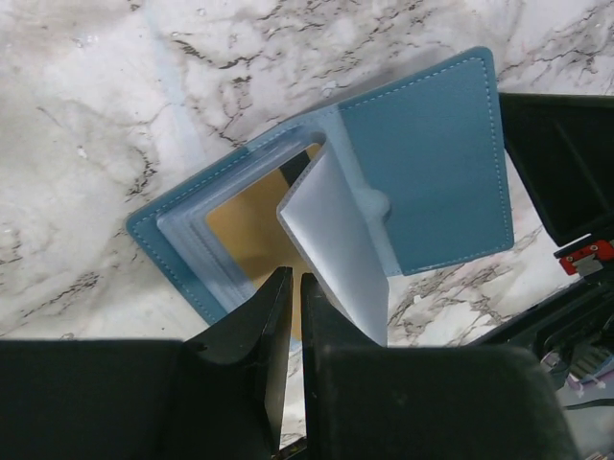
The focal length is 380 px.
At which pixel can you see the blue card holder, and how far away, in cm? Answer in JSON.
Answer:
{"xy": [432, 163], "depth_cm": 15.9}

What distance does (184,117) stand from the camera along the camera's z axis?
14.1 cm

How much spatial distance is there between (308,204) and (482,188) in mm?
85

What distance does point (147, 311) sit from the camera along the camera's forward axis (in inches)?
6.63

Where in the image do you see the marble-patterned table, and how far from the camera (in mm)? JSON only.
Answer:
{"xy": [96, 144], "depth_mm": 133}

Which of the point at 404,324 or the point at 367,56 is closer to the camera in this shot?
the point at 367,56

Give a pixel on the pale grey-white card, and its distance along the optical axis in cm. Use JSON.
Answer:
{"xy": [336, 249], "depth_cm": 14.6}

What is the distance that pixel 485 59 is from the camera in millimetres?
135

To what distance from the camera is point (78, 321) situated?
0.16m

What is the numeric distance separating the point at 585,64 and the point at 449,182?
0.444ft

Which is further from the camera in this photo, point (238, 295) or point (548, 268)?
point (548, 268)

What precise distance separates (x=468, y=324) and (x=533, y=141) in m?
0.16

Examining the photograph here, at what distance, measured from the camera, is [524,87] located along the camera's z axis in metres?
0.20

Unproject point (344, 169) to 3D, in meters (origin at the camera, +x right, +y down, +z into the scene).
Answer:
(0.015, -0.028, 0.163)

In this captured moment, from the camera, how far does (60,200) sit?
136 mm

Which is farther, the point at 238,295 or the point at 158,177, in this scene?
the point at 238,295

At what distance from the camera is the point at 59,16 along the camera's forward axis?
115 mm

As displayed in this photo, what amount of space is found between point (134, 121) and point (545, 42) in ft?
0.68

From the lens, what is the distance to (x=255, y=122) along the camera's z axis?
15.3 cm

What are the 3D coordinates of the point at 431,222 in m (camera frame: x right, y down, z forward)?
(0.058, -0.006, 0.179)
